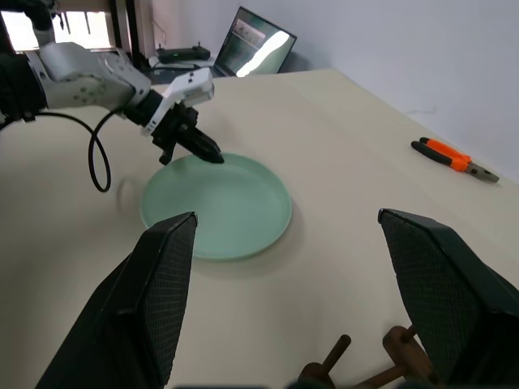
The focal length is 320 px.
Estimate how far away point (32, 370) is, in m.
0.262
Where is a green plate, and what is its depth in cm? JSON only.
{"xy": [238, 198], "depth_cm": 43.6}
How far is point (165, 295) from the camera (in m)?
0.072
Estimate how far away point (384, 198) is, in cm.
48.2
